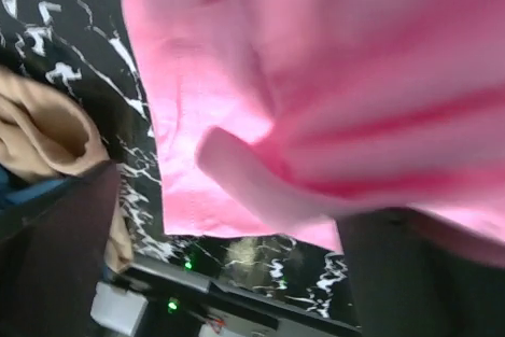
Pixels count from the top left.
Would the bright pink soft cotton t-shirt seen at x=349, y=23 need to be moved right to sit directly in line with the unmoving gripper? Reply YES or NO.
NO
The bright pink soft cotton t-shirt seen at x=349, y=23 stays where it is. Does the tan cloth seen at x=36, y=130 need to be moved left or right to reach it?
Right
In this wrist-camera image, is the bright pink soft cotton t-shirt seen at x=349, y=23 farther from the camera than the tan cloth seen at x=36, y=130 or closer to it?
Closer
